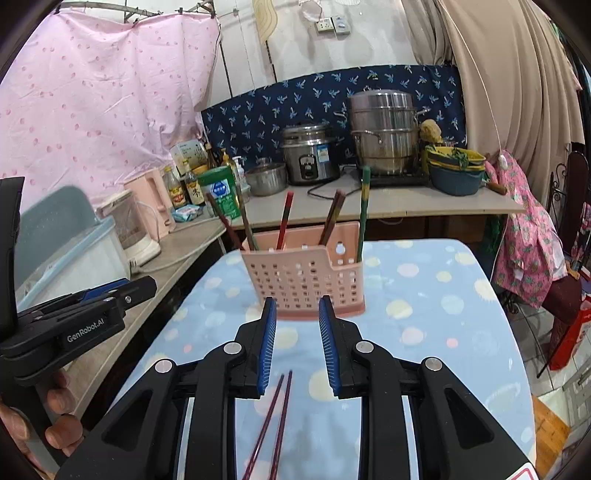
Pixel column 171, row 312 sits 62 centimeters from the camera.
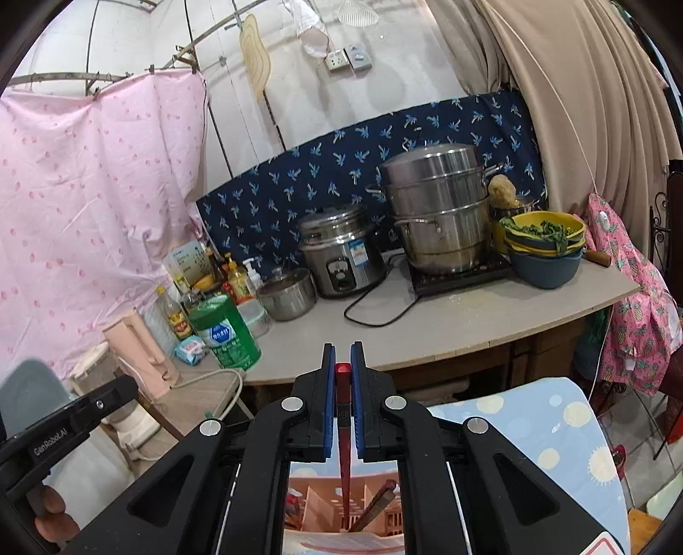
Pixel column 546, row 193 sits 70 centimeters from the camera.
